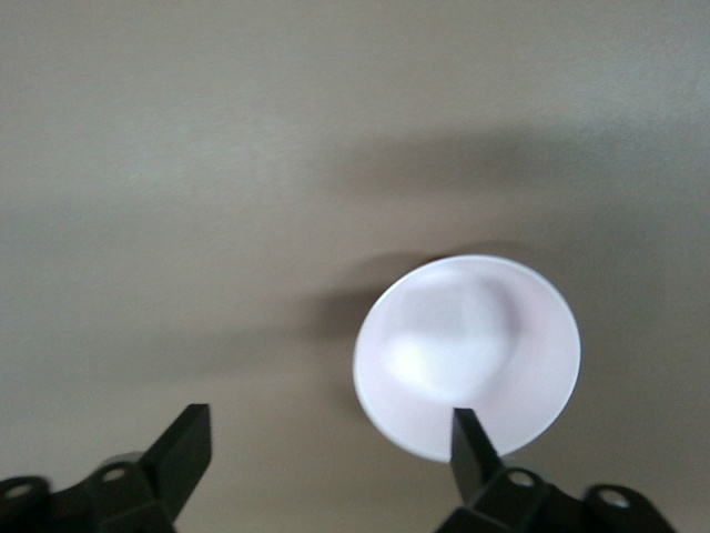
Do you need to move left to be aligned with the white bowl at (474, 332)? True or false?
False.
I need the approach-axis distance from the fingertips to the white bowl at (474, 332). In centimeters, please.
9.9
